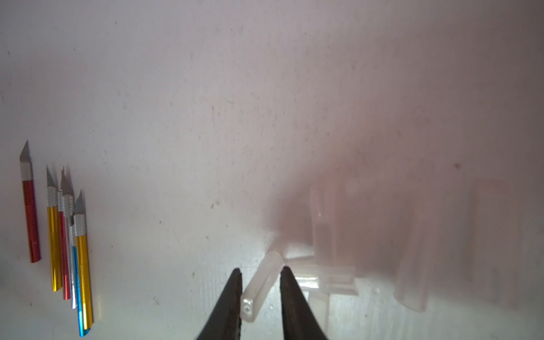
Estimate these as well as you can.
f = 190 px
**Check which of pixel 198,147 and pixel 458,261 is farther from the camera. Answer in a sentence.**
Between pixel 198,147 and pixel 458,261, the more distant from the lens is pixel 198,147.

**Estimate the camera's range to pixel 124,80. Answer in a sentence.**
The estimated depth of pixel 124,80 from the camera is 161 millimetres.

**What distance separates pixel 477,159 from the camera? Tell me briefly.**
Judging by eye, pixel 477,159 is 85 millimetres from the camera.

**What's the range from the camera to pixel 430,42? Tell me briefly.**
Looking through the camera, pixel 430,42 is about 88 millimetres away.

